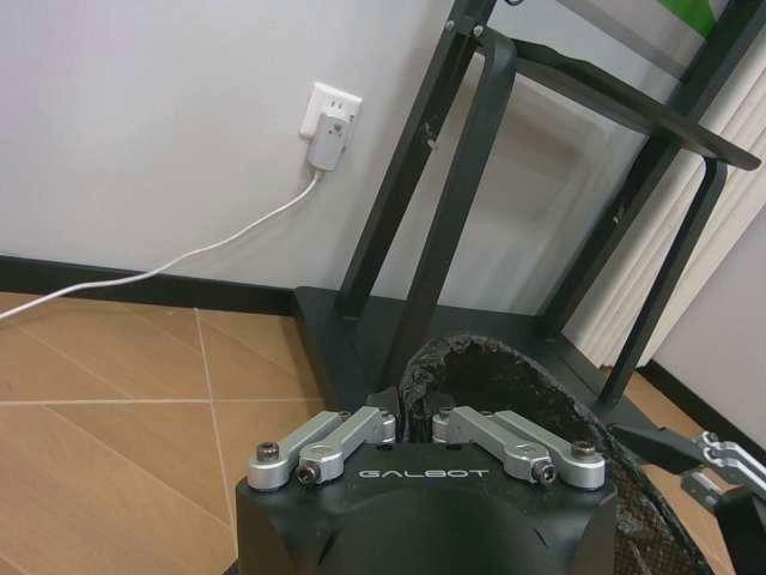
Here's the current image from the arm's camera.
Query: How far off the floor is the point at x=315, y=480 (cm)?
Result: 40.0 cm
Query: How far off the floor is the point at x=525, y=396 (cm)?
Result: 36.6 cm
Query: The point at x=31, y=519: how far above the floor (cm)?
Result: 0.0 cm
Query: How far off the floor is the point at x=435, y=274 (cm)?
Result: 28.7 cm
